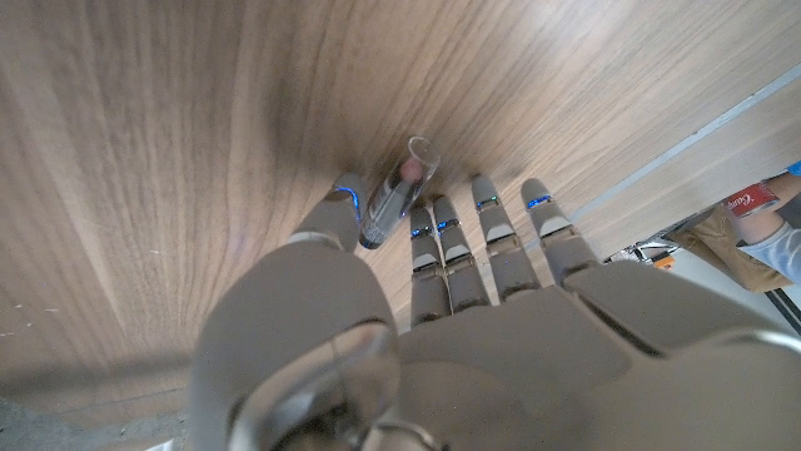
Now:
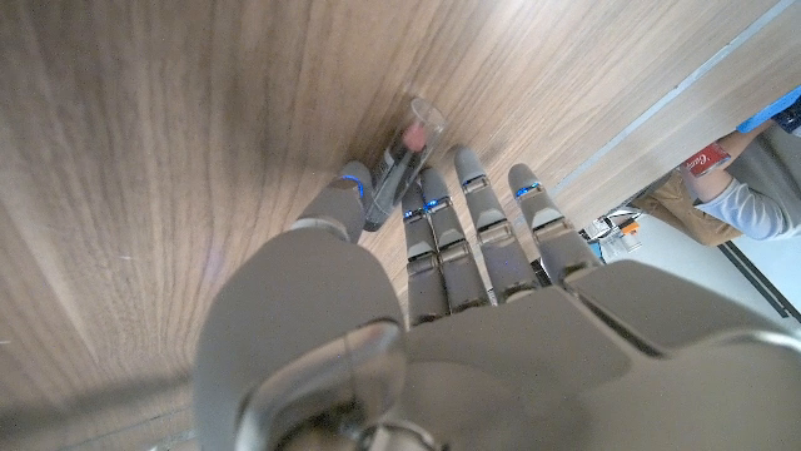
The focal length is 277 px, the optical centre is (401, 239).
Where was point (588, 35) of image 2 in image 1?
[590, 86]
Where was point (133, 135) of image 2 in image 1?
[166, 158]
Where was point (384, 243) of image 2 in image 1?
[388, 258]
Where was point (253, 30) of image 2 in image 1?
[267, 81]
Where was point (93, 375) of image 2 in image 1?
[121, 345]
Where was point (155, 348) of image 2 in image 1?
[175, 329]
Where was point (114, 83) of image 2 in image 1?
[154, 119]
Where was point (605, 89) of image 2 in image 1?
[613, 133]
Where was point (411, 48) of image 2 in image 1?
[409, 95]
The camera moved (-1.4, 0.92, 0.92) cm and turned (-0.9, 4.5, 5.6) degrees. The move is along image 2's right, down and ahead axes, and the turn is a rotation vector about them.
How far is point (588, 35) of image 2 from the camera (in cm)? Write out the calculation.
Match in image 1: (590, 86)
Lens distortion: small, but non-square pixels can throw off triangulation
Estimated depth ≈ 12.5 cm
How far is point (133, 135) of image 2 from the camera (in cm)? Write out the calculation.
Match in image 1: (166, 158)
Lens distortion: small, but non-square pixels can throw off triangulation
Estimated depth ≈ 8.4 cm
